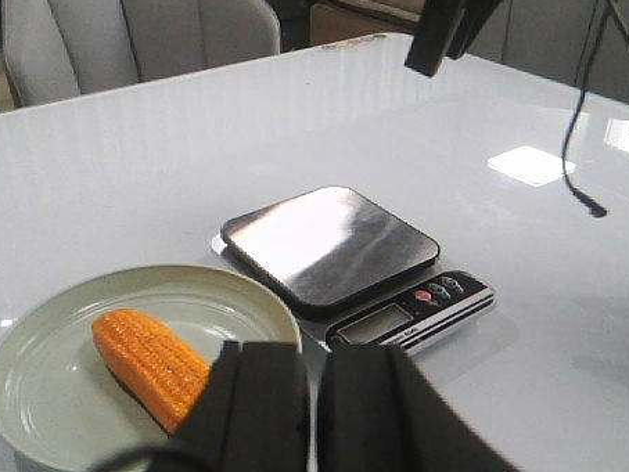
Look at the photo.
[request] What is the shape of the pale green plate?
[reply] The pale green plate is round.
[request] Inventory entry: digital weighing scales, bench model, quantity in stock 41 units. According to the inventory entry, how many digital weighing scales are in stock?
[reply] The inventory entry lists 41 units in stock.
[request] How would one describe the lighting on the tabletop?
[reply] Bright, with a glossy reflection
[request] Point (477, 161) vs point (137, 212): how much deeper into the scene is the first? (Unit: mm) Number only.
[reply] 106
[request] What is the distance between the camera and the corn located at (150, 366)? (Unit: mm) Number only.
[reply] 410
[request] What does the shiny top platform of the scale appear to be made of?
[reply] Polished metal
